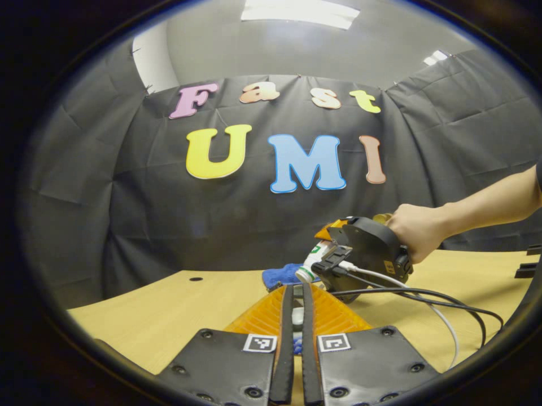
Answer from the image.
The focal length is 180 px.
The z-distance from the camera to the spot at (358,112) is 91.8 cm.
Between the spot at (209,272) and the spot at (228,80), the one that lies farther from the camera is the spot at (228,80).
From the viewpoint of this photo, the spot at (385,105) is 93.5 cm away.
